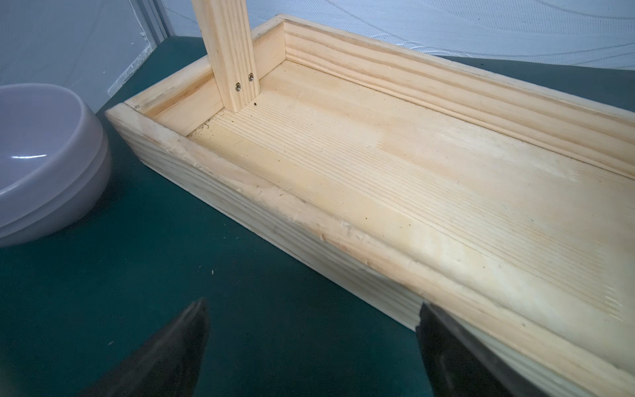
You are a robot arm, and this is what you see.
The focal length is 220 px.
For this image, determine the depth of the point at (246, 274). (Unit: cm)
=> 16
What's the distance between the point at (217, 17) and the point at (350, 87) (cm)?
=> 16
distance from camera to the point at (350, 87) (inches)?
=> 11
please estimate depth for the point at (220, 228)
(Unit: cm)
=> 18
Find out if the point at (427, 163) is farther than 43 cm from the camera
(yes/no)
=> no
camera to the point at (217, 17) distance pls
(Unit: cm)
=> 18
